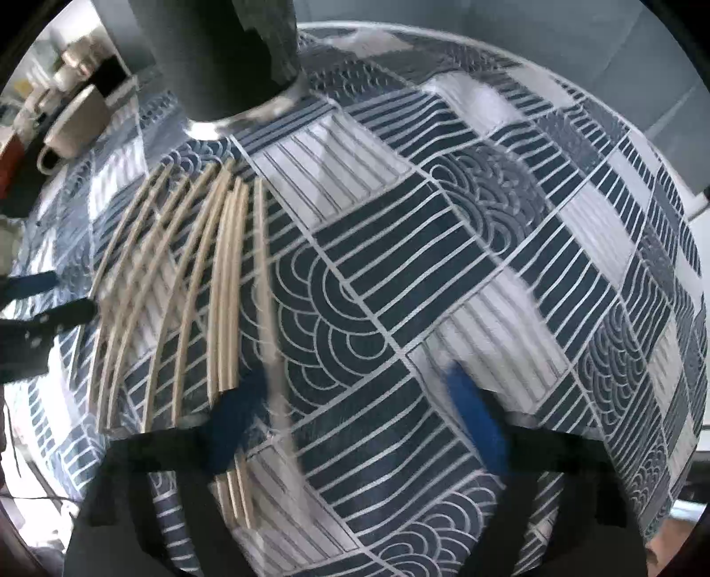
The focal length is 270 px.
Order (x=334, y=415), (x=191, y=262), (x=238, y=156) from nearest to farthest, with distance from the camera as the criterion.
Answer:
(x=334, y=415)
(x=191, y=262)
(x=238, y=156)

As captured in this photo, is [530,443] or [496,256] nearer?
[530,443]

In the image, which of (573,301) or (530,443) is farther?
(573,301)

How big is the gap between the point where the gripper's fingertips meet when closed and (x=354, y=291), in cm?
3.9

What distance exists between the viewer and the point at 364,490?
4.14 inches

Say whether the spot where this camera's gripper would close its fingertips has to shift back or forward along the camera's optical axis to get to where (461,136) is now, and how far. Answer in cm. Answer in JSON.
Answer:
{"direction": "forward", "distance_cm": 2.9}

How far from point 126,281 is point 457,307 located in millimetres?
203

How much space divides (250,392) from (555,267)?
17.5cm

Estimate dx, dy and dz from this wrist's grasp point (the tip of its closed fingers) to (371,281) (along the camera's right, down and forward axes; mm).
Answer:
(7, -44, 2)

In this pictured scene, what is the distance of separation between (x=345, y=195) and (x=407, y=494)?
0.159 meters

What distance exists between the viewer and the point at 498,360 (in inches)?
4.70

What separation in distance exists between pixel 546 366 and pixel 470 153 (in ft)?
0.463

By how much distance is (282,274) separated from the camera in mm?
134

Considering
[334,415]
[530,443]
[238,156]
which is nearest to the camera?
[530,443]

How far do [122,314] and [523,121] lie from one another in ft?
1.122

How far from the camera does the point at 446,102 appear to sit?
6.66 inches

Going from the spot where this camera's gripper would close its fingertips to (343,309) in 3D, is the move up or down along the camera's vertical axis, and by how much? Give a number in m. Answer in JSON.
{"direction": "up", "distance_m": 0.030}

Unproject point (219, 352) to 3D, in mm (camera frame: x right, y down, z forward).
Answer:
(-66, 28, 122)

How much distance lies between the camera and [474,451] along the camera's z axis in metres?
0.108

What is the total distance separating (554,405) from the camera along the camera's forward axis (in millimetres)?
112

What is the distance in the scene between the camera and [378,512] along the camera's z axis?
101 millimetres

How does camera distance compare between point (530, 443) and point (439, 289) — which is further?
point (439, 289)

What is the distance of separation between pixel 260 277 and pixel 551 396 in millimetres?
170

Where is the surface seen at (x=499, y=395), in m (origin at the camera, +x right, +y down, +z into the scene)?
(0.072, 0.049, 0.115)

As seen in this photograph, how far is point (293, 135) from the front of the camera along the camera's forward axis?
6.29 inches

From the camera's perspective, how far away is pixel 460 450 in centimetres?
10.9

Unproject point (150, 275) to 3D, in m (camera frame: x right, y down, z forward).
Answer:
(-0.125, -0.013, 0.134)
